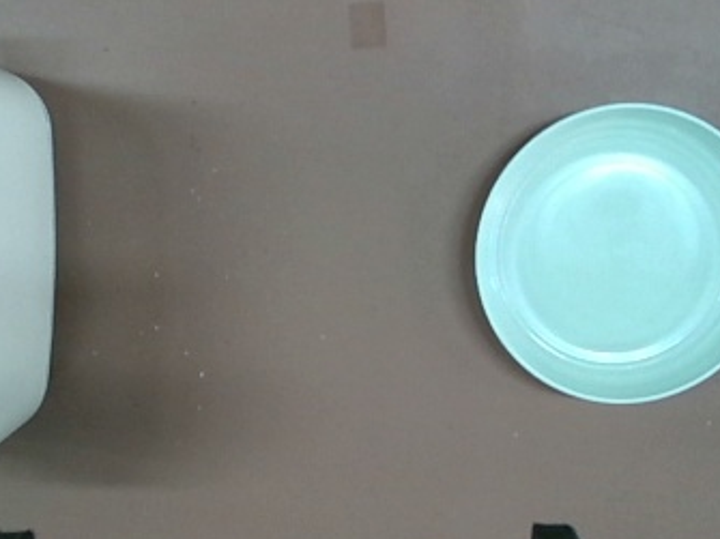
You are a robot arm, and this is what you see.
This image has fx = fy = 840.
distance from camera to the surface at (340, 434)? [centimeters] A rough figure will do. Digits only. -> 59
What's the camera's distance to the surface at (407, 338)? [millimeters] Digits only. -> 580
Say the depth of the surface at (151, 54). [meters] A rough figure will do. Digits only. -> 0.55
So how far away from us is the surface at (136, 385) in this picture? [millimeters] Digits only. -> 583
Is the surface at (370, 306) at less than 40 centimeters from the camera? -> No.
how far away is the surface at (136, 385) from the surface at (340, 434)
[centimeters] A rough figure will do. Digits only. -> 15
